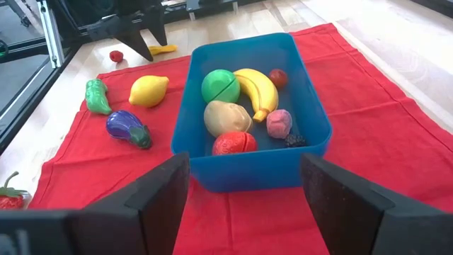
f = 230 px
shift to point the fingers at the strawberry at (11,197) ... 9.3 inches to the left, 3.9 inches down
TCP advance needed to reach the banana at (258,88) ... 7.0 inches
left-right and up-down from the gripper's centerline to the banana at (258,88) ... 1.1 inches to the right, 0.1 inches up
the strawberry at (11,197) approach depth from the gripper tips ... 4.0 inches
